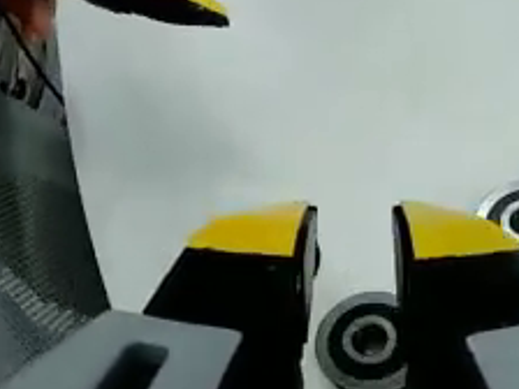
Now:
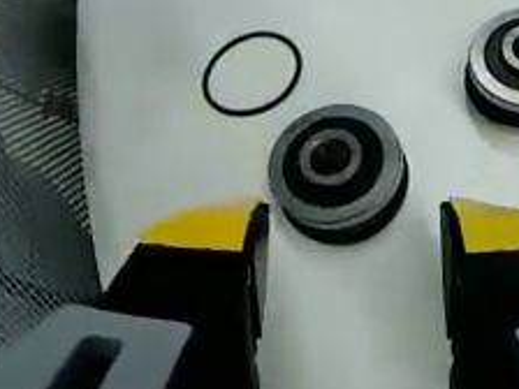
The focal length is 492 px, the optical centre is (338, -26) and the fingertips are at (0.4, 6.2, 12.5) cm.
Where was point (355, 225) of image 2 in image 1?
out of view
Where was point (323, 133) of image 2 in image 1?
[362, 319]
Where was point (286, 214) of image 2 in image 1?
[334, 384]
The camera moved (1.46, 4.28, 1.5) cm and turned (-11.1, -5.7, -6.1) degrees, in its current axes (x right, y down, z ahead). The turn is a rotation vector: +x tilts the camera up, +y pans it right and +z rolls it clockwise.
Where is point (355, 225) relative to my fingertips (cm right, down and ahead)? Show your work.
In image 1: out of view, so can't triangulate
Depth by eye ≈ 12.7 cm
Right of the camera ≈ 0.5 cm
Down from the camera ≈ 7.1 cm
Offset = (right, down, depth) − fingertips = (0.5, 7.1, 12.7) − (0.4, 6.2, 12.5) = (0.1, 0.9, 0.2) cm
Would closing now pinch that exact spot? yes
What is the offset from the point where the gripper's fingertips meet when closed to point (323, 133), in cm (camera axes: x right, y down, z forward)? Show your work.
In image 1: (362, 319)
Lens distortion: too large to triangulate
Depth by eye ≈ 14.7 cm
Right of the camera ≈ -0.5 cm
Down from the camera ≈ 4.9 cm
Offset = (right, down, depth) − fingertips = (-0.5, 4.9, 14.7) − (0.4, 6.2, 12.5) = (-0.9, -1.3, 2.2) cm
Would closing now pinch that exact spot? no
